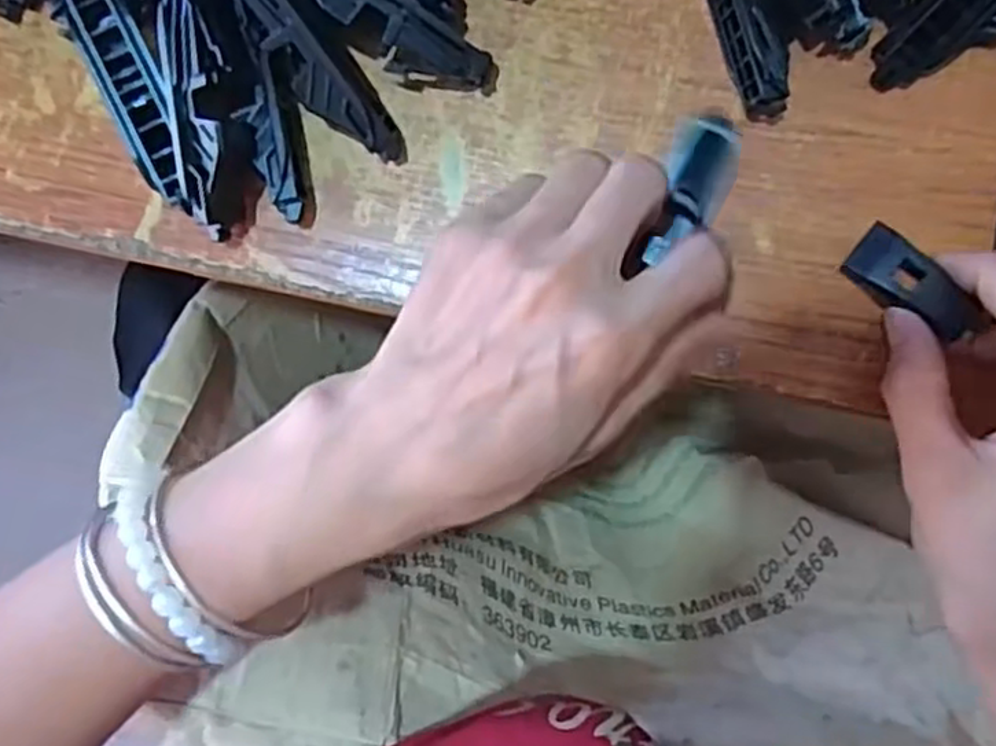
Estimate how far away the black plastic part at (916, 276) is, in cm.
27.6
